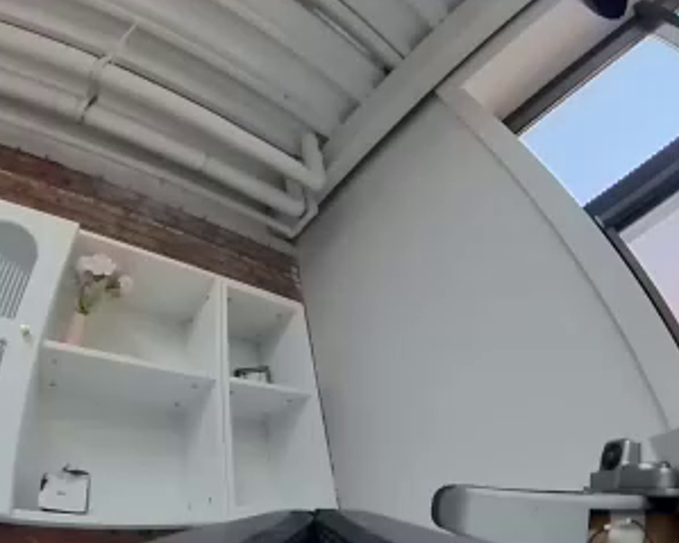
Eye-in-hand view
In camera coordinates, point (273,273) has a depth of 1736 millimetres.
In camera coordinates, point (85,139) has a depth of 1167 millimetres.
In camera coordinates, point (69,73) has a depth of 1026 millimetres.
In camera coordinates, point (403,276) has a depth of 1332 millimetres.
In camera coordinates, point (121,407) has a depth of 757 millimetres.
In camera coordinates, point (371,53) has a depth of 1600 millimetres.
